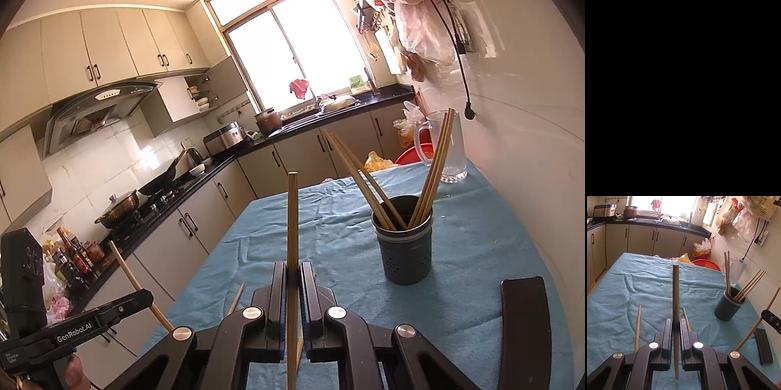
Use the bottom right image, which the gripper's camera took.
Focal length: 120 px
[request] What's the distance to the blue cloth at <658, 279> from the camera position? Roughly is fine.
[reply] ~473 mm
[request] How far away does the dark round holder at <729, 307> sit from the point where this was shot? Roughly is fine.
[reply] ~358 mm
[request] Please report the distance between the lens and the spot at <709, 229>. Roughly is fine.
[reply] ~1449 mm
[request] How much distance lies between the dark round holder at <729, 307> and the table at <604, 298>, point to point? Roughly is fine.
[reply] ~403 mm
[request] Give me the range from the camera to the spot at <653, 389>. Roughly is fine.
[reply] ~175 mm
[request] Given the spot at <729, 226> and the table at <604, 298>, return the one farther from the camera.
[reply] The spot at <729, 226>
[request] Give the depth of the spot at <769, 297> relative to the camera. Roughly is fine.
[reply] ~537 mm
